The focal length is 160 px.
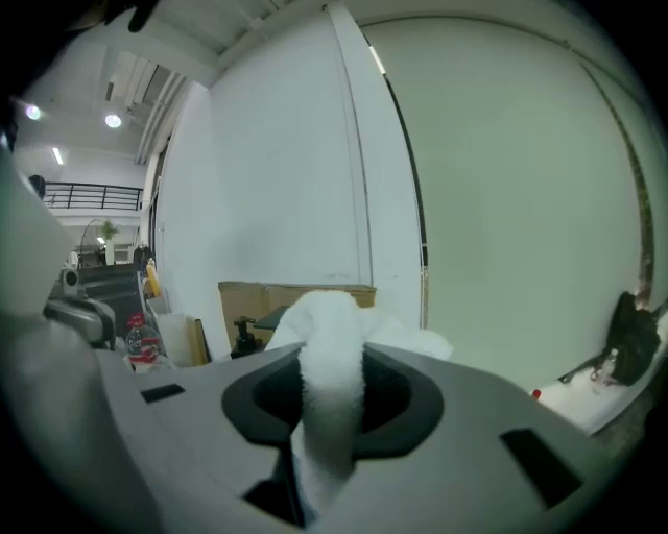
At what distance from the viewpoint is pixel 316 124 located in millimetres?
352

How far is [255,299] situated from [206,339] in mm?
660

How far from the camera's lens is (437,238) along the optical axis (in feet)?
1.254

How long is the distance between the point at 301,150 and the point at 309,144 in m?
0.029

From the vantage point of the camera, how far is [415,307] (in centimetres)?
27.1

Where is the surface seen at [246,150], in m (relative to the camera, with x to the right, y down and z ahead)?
(-0.325, -0.425, 0.468)

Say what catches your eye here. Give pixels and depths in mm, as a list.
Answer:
- towel (332, 356): 94 mm

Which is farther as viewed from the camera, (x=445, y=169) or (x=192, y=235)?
(x=192, y=235)

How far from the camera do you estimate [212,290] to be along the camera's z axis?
1.994ft

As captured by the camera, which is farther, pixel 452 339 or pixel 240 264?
pixel 240 264

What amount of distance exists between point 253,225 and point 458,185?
633 mm

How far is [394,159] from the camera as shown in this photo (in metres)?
0.262

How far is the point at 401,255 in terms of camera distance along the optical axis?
27.6cm

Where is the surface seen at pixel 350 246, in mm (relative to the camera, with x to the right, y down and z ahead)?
(37, -38, 343)

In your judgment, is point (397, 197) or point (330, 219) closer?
point (397, 197)

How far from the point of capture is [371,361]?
0.087 meters

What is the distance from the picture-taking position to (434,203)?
1.241 feet

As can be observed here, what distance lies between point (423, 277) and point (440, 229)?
143mm
